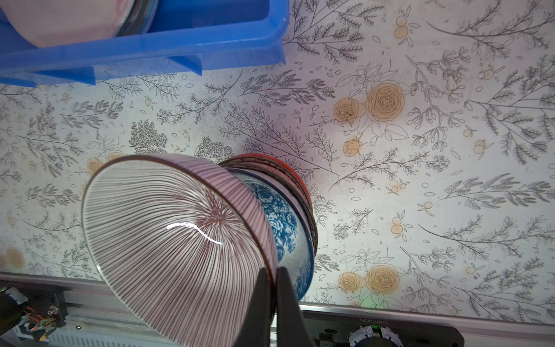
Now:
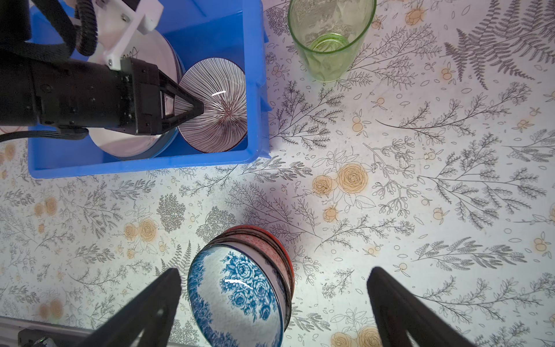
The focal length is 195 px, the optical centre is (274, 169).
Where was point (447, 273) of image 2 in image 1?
[474, 212]
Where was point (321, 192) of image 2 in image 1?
[343, 119]
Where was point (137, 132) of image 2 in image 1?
moved
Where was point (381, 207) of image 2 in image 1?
[415, 138]
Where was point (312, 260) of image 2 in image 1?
[326, 200]
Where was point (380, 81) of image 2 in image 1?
out of view
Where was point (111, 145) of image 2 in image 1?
[48, 41]
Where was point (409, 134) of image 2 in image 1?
[467, 44]
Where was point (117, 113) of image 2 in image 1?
moved
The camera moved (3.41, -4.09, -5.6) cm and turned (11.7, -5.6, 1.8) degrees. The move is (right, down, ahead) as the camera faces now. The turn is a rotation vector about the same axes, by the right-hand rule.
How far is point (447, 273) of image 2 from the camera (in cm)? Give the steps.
Match in image 1: (474, 212)
Lens distortion: small, but non-square pixels can throw off triangulation
Depth by eye ~ 23.8 cm
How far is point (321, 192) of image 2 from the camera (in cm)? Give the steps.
Match in image 1: (343, 119)
Lens distortion: small
Corrected for the turn = (343, 119) rotated by (-11.7, 5.6, -1.8) degrees = (362, 156)
Shift in x = 362 - 321 = 41 px
Pixels from centre = 362 - 274 = 88 px
Depth = (focal length * move right - pixels from centre * move ahead) / shift = (195 * 3.41 - 88 * (-5.6)) / 41 = (664.95 - (-492.8)) / 41 = 1157.75 / 41 = 28.2 cm
